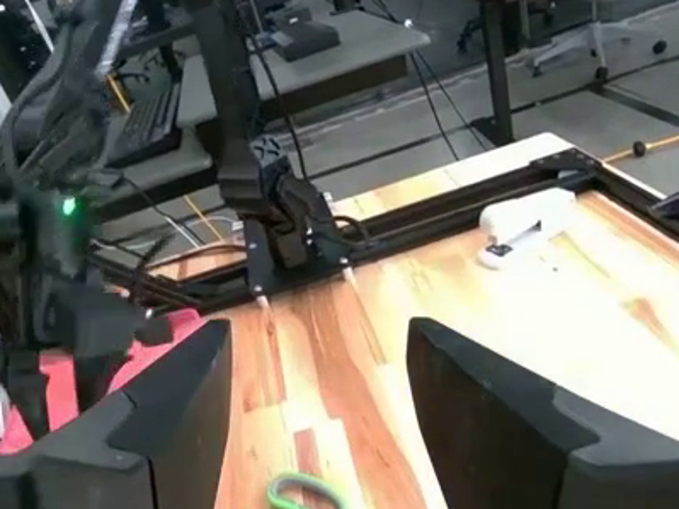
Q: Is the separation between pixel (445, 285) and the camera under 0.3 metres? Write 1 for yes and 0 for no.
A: 0
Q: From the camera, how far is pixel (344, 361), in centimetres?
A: approximately 54.7 centimetres
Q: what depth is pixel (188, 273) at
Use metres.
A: approximately 0.756 metres
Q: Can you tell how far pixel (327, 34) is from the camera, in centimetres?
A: approximately 109.0 centimetres
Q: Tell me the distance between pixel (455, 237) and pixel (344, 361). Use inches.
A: approximately 9.0 inches
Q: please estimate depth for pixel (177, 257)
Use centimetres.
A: approximately 80.2 centimetres
